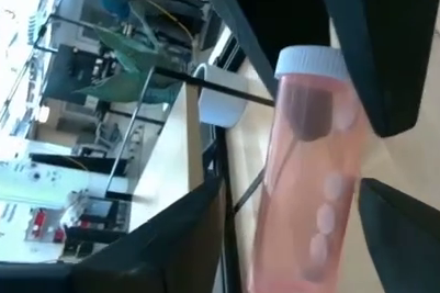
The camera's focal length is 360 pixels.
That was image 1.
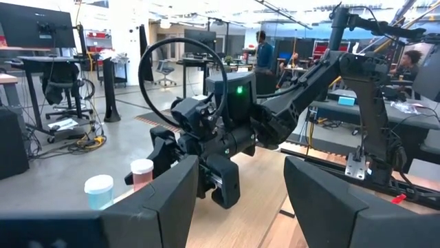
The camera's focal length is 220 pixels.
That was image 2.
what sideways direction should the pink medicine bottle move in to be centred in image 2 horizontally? Right.
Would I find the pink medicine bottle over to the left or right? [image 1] Right.
